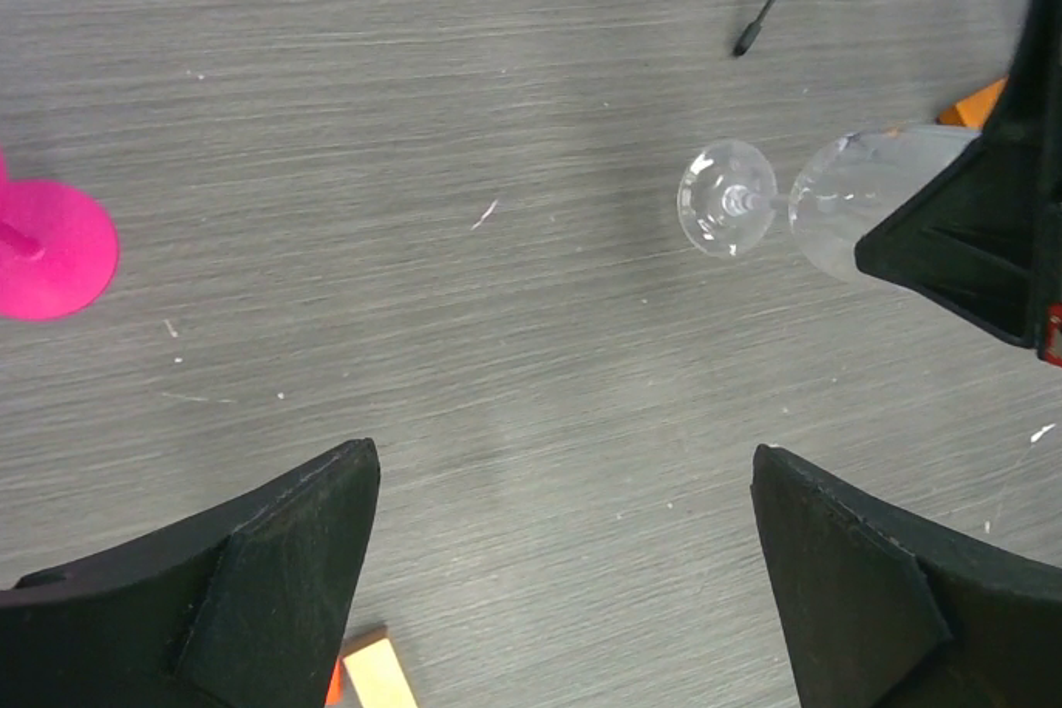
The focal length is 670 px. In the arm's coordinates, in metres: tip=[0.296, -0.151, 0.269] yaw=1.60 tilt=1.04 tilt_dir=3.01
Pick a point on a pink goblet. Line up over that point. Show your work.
Pink goblet: pixel (17, 245)
Going straight down, the gripper lands at: (456, 465)
Offset right in the picture ~ -0.222 m
Offset up in the picture ~ 0.109 m
Picture right, in the arm's axes = (cos(yaw), sin(yaw)) = (cos(1.60), sin(1.60)) = (-0.029, 1.000)
Picture up, in the arm's axes = (-sin(yaw), cos(yaw)) = (-1.000, -0.029)
Move = offset right * picture right + offset up * picture up = -0.222 * (-0.029, 1.000) + 0.109 * (-1.000, -0.029) = (-0.103, -0.225) m
New position = tip + move = (0.296, -0.151) + (-0.103, -0.225) = (0.193, -0.376) m
Length of the move = sqrt((-0.103)**2 + (-0.225)**2) = 0.247 m
Lined up to begin with (within 0.02 m)? 0.247 >= 0.02, so no
